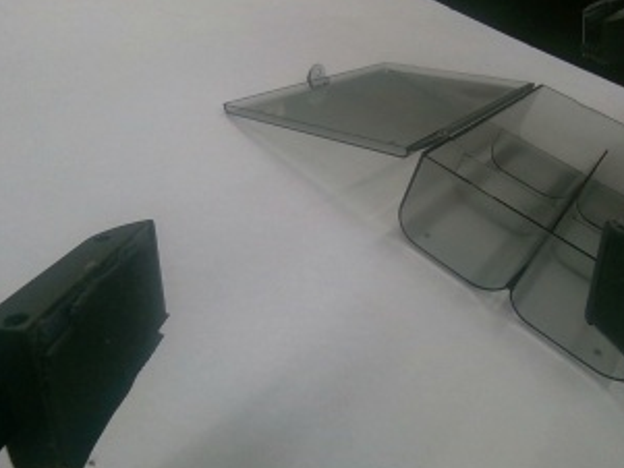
Operator: nearer the camera? the spot at pixel (164, 112) or the spot at pixel (175, 402)
Robot: spot at pixel (175, 402)
Operator: The spot at pixel (218, 17) closer than the spot at pixel (112, 137)? Write 1 for yes and 0 for no.
Robot: 0
Operator: What is the depth value of the spot at pixel (115, 34) in meters? Just the number.
Robot: 0.316
Operator: Give me the depth of the spot at pixel (204, 13). Use meters. Just the number.
Robot: 0.386
Operator: Guess how far the spot at pixel (365, 251) is from the lens. Use meters. Just the number.
Robot: 0.206
Operator: how far apart the spot at pixel (204, 13) and the spot at pixel (175, 402)
Use meters. Just the number.
Robot: 0.351
